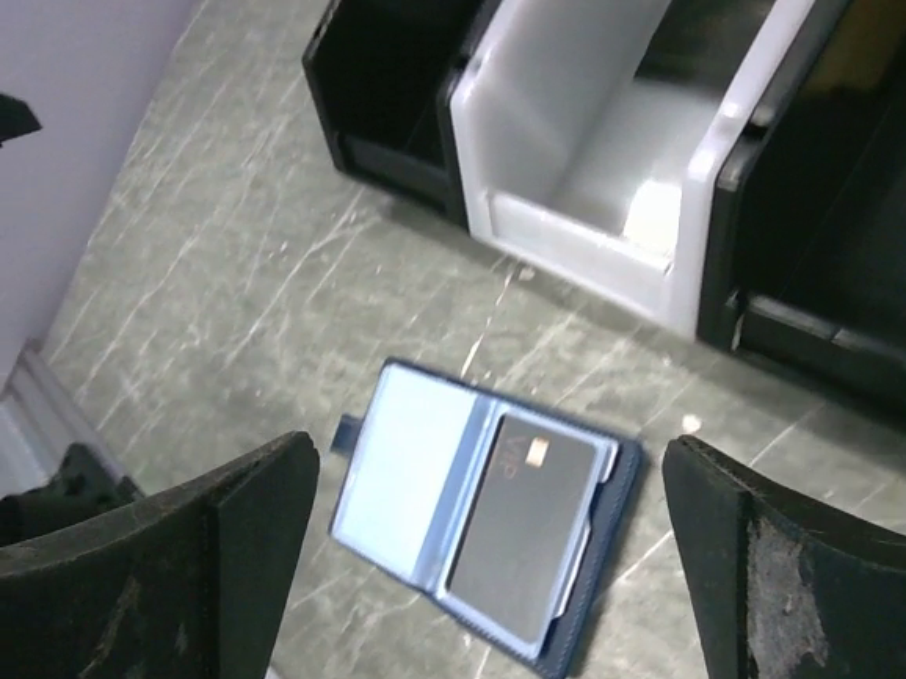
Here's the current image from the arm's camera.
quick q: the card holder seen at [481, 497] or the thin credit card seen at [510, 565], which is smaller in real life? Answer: the thin credit card
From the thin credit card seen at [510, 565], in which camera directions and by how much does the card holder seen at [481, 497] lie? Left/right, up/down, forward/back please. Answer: left: 1.3 cm, up: 2.6 cm, forward: 1.5 cm
